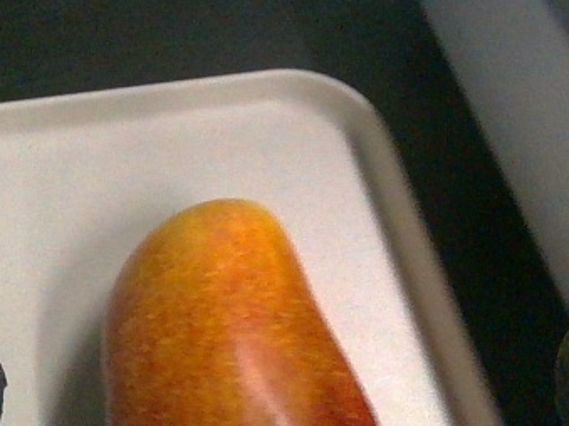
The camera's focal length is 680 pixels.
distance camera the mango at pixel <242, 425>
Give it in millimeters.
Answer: 130
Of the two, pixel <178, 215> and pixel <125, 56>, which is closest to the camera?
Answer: pixel <178, 215>
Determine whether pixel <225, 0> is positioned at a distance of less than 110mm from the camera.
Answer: No.
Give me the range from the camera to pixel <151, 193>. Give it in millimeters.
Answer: 220
